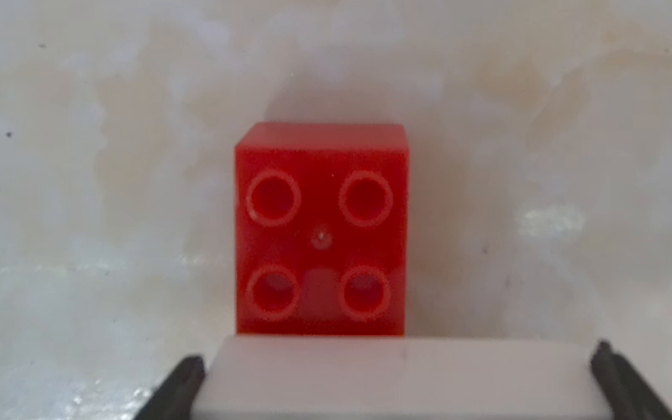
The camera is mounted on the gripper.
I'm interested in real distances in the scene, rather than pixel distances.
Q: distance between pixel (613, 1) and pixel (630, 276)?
The actual distance between pixel (613, 1) and pixel (630, 276) is close to 59 millimetres.
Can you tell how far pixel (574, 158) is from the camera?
Pixel (574, 158) appears at a camera distance of 122 millimetres.
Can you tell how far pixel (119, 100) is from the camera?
The depth of pixel (119, 100) is 125 millimetres.
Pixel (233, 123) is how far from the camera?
The range from the camera to pixel (233, 123) is 125 millimetres.
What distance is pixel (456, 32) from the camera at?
The picture puts pixel (456, 32) at a depth of 117 millimetres.
